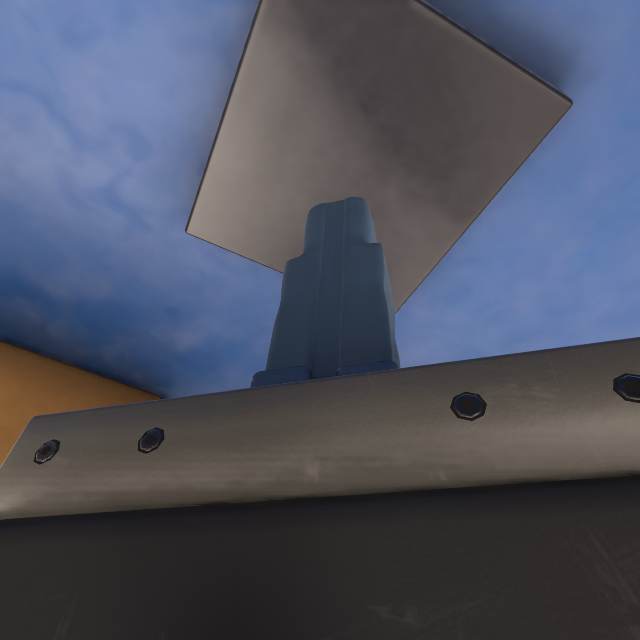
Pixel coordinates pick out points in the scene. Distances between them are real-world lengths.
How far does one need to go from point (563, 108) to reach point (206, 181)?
0.525 ft

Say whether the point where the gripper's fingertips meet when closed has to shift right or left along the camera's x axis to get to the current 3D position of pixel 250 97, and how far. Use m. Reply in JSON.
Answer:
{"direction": "left", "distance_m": 0.037}

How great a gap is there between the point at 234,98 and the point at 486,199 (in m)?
0.124

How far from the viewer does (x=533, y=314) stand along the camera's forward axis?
0.283m

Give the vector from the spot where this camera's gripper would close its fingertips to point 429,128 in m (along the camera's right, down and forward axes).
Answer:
(0.040, -0.051, 0.040)

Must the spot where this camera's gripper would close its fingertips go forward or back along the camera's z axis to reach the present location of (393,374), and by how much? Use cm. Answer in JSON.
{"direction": "back", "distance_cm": 8.2}

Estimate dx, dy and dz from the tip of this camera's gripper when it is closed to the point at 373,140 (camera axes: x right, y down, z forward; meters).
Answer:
(0.016, -0.047, 0.045)

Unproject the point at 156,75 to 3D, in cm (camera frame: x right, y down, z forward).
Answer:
(-7.4, -11.0, 19.9)

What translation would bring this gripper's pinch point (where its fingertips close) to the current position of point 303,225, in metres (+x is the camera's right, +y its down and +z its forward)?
(-0.016, -0.016, 0.076)

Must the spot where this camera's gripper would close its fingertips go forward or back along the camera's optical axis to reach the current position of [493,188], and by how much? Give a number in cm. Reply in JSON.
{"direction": "forward", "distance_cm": 5.7}

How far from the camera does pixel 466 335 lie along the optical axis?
0.982 feet

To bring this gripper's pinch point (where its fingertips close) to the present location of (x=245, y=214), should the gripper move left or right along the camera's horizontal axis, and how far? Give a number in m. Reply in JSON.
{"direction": "left", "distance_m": 0.046}

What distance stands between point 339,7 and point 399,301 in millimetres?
147

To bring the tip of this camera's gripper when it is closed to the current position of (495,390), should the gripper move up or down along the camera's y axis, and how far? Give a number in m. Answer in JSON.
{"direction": "down", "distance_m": 0.042}

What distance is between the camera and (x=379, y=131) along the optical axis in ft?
0.633

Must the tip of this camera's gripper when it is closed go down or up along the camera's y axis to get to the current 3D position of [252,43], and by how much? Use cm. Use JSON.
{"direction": "up", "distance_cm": 7.6}

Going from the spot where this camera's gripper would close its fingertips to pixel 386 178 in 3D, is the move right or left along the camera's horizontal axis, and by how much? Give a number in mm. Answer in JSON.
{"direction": "right", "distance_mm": 23}

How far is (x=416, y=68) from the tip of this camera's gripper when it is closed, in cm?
7.8

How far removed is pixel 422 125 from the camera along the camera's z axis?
0.190 meters

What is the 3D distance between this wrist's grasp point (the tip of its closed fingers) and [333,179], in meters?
0.068
